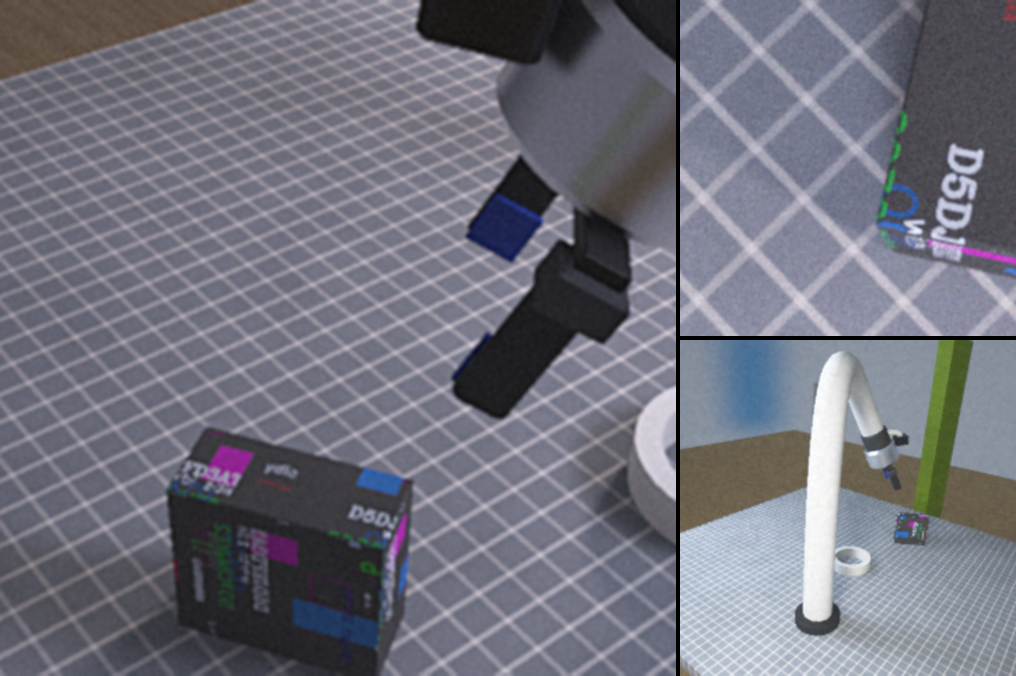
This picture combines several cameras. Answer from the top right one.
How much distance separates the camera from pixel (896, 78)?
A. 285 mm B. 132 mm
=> A
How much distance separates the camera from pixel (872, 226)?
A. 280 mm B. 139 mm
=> A
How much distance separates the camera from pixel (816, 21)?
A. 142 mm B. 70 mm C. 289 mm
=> C
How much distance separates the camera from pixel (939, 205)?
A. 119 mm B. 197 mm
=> B
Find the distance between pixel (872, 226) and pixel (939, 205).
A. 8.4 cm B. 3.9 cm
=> A
